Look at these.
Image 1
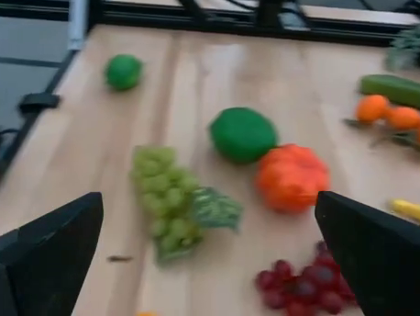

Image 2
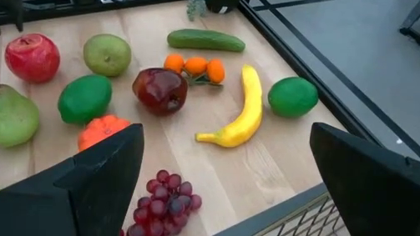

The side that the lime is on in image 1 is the left.
